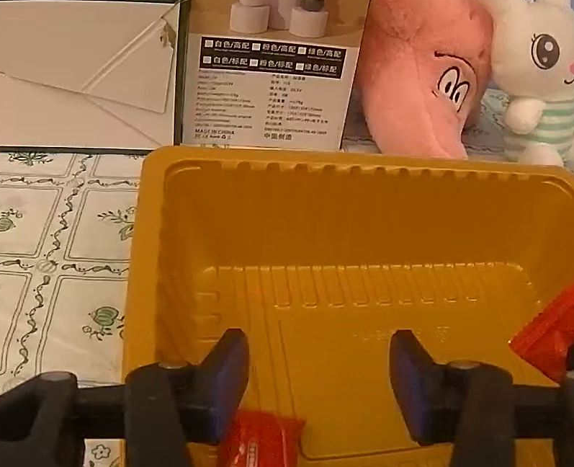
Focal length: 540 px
how far behind the spot at pixel [493, 391], depth-wise, is the spot at pixel [326, 65]? Tell me briefly.
Looks like 12.3 in.
Give an estimate of the distance between the spot at pixel [258, 369] and the spot at pixel [493, 391]. Tell me briefly.
Estimated: 7.5 in.
Distance, the spot at pixel [429, 332] to the spot at pixel [465, 428]? Tell me briefly.
Somewhere around 9.0 in.
how far is the spot at pixel [326, 65] from the spot at pixel [62, 200] in real life
Tell me briefly.
About 8.6 in.
how far past the spot at pixel [465, 428] is the spot at pixel [62, 200], depth-wise
Tell me briefly.
10.6 in more distance.
What's the camera depth reading for the spot at pixel [57, 243]? Tell me briefly.
Roughly 12.4 in from the viewpoint.
